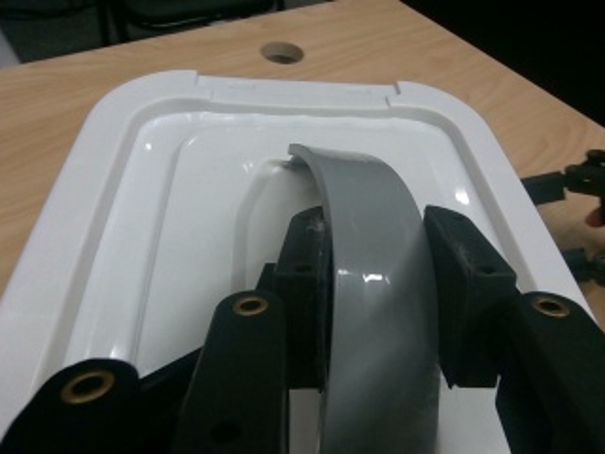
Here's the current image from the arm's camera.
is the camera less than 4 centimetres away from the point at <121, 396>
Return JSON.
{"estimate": false}
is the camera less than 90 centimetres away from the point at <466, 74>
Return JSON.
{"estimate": true}
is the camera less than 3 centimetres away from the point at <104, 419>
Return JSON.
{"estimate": false}
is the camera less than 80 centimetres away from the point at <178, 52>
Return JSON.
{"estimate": true}
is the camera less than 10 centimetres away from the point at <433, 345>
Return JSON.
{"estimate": true}
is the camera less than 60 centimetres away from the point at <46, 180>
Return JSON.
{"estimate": true}
